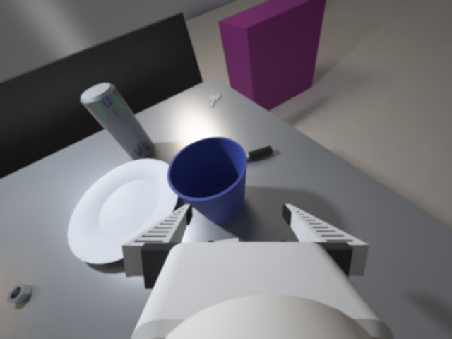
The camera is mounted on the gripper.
How far to the left or right of where the gripper is pointing is the can at (118, 120) in centimeters? Digits only. Use signs: + is right.
=> -18.2
Would moving the gripper 22 centimetres in its pointing direction leave it still before the key at (214, 98)?
=> Yes
Align with the plate at (120, 210): left or right?
=> left
Current distance from fingertips to the nut at (19, 293) in centimeters? Digits only.
=> 32.4
how much the gripper must go left-right, up-down and front-back for touching the plug at (259, 152) in centimeters? Digits only. Positive means right and up and forward.
=> (4.5, 2.9, 15.6)
how much to nudge the hand left or right for the cup at (210, 177)
Measure in centimeters. Digits only. Count right as positive.
=> -3.2
lateral delta fingertips to the key at (214, 98)
Measure in centimeters. Digits only. Use signs: + is right.
=> -3.7
Am I to the right of the spot at pixel (138, 318), meaning I should slide left?
=> Yes
